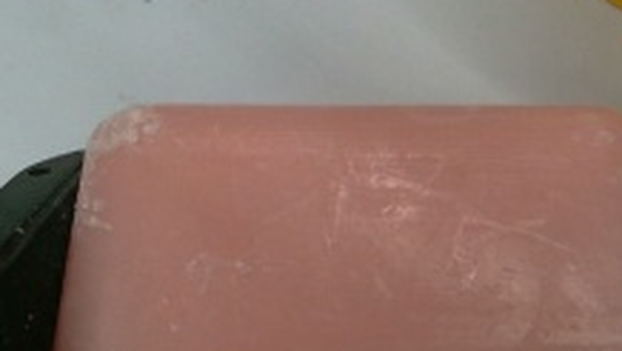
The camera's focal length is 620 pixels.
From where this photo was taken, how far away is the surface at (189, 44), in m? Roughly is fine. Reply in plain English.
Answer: The z-distance from the camera to the surface at (189, 44) is 0.12 metres.
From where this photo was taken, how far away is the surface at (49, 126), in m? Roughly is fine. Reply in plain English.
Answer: The z-distance from the camera to the surface at (49, 126) is 0.11 metres.
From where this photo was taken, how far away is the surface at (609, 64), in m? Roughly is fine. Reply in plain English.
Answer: The z-distance from the camera to the surface at (609, 64) is 0.12 metres.
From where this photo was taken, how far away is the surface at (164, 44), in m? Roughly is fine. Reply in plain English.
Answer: The z-distance from the camera to the surface at (164, 44) is 0.12 metres.
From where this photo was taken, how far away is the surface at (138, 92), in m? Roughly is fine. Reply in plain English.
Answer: The z-distance from the camera to the surface at (138, 92) is 0.12 metres.
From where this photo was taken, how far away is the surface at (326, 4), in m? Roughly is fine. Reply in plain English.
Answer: The z-distance from the camera to the surface at (326, 4) is 0.12 metres.
